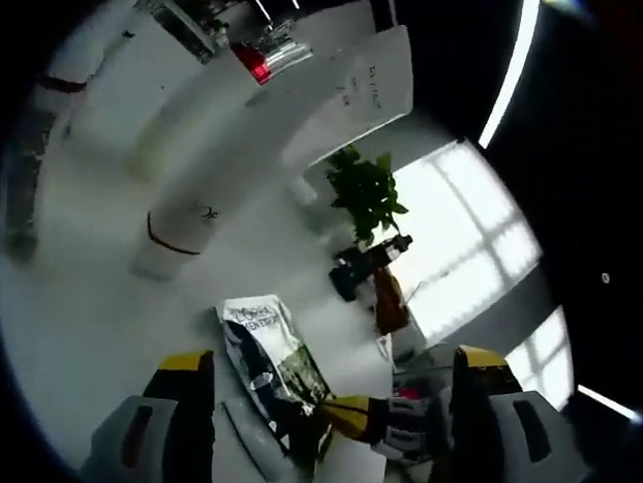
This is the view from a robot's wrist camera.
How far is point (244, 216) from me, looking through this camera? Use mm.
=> 299
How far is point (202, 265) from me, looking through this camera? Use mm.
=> 167
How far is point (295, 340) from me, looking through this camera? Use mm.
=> 219
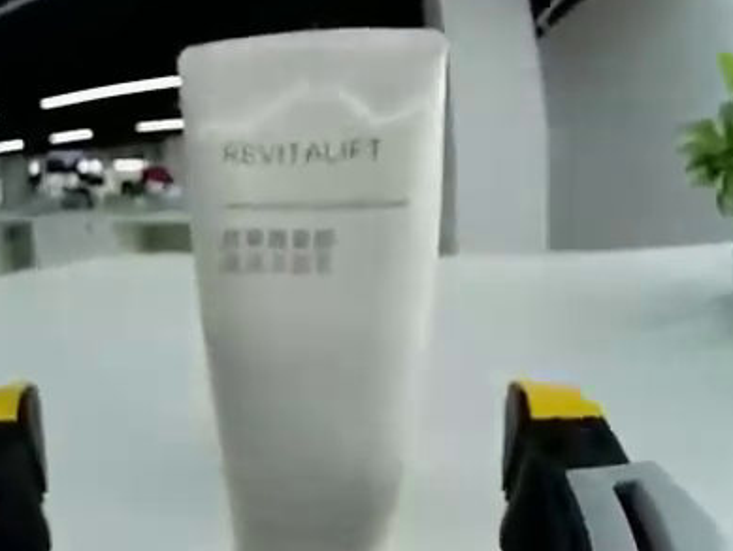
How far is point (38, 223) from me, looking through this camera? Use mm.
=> 2226
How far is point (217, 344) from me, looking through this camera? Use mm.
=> 81
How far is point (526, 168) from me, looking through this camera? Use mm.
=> 2529
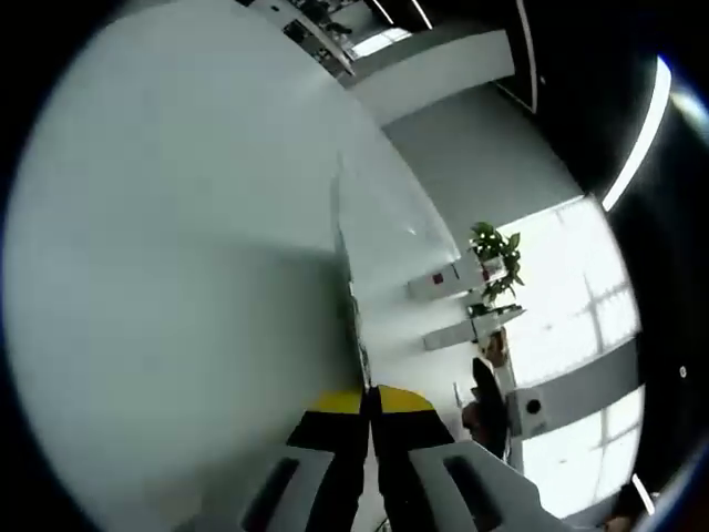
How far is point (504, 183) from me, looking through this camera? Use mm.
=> 2159
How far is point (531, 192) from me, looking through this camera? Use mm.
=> 1987
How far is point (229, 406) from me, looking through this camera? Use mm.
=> 101
